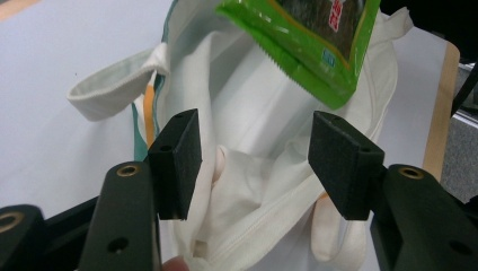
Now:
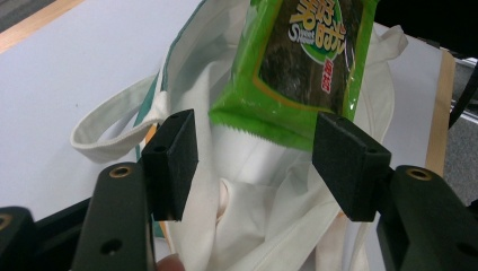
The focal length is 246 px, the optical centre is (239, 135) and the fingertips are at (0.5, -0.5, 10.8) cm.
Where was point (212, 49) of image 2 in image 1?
[215, 22]
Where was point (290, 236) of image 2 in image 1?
[285, 200]
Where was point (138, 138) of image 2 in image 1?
[135, 90]
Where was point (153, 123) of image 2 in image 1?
[152, 72]
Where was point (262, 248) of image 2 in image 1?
[256, 213]
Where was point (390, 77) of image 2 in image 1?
[394, 54]
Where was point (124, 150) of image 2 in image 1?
[121, 105]
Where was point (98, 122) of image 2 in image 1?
[97, 86]
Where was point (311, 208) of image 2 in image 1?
[308, 176]
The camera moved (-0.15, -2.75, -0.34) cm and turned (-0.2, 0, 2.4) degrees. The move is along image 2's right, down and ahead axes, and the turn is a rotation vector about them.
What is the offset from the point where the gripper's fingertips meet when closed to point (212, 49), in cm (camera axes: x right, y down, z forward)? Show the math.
Same point in image 1: (215, 22)
Lens distortion: small
Without the rotation = (215, 22) rotated by (0.2, 0, -2.4) degrees = (210, 22)
Disparity in y = 22 - 49 = -27 px
Pixels from centre = 22 - 135 = -113 px
Depth = (focal length · move down - pixels from centre · move ahead) / disparity = (246 · (-2.75) - (-113) · (-0.34)) / (-27) = (-676.5 - 38.42) / (-27) = -714.92 / (-27) = 26.5 cm
Right of the camera = (x - centre x) · depth / focal length = (212 - 239) · 26.5 / 246 = -2.9 cm
Down from the camera = (y - centre y) · depth / focal length = (49 - 135) · 26.5 / 246 = -9.3 cm
Offset = (right, down, depth) - fingertips = (-2.9, -9.3, 26.5) - (0.5, -0.5, 10.8) = (-3.4, -8.8, 15.7) cm
Would the fingertips close on that exact spot? no
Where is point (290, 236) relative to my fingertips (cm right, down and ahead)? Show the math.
Same point in image 1: (285, 200)
Lens distortion: small
Without the rotation = (285, 200) rotated by (0.2, 0, -2.4) degrees = (288, 197)
Disparity in y = 197 - 236 = -39 px
Pixels from centre = 197 - 135 = 62 px
Depth = (focal length · move down - pixels from centre · move ahead) / disparity = (246 · (-2.75) - 62 · (-0.34)) / (-39) = (-676.5 - (-21.08)) / (-39) = -655.42 / (-39) = 16.8 cm
Right of the camera = (x - centre x) · depth / focal length = (290 - 239) · 16.8 / 246 = 3.5 cm
Down from the camera = (y - centre y) · depth / focal length = (236 - 135) · 16.8 / 246 = 6.9 cm
Offset = (right, down, depth) - fingertips = (3.5, 6.9, 16.8) - (0.5, -0.5, 10.8) = (3.0, 7.4, 6.0) cm
Would the fingertips close on that exact spot? no
